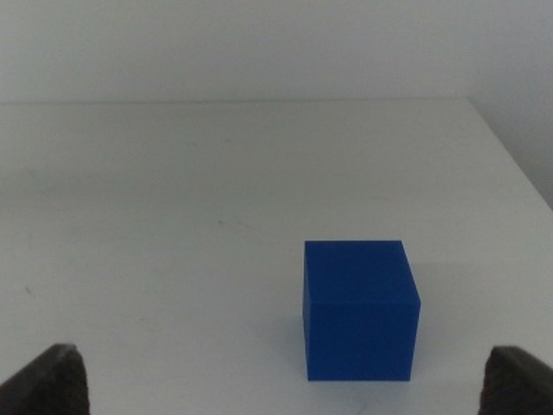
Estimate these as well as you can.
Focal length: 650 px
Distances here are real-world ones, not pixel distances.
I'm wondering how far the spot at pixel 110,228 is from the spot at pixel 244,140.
About 0.169m.
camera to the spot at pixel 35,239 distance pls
About 0.427m.
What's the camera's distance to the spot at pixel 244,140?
About 0.567m.
